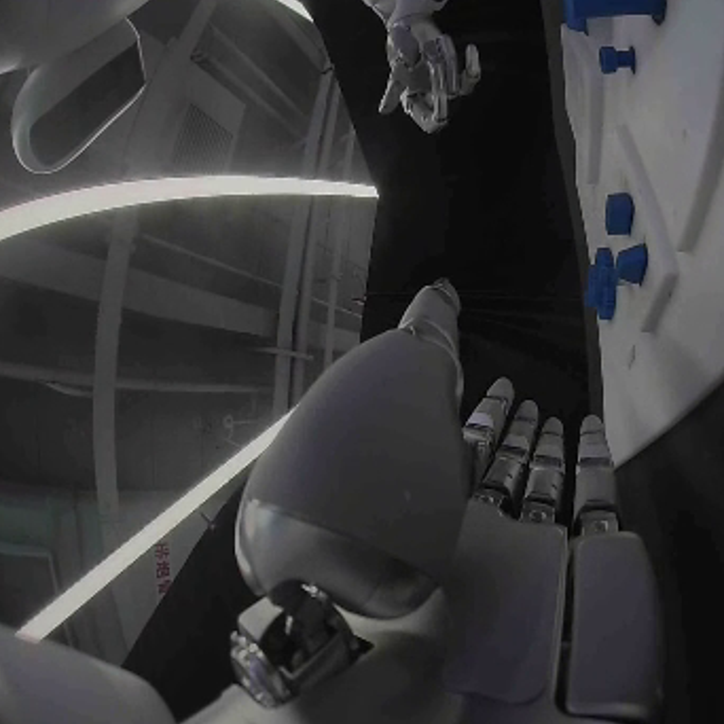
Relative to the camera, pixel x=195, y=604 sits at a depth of 81.3 cm.
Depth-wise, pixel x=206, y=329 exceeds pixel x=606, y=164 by 195.2 cm.
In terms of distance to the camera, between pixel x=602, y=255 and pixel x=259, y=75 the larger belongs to pixel x=259, y=75.
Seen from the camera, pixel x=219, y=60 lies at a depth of 181.4 cm.
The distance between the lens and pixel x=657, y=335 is 11.0 cm.
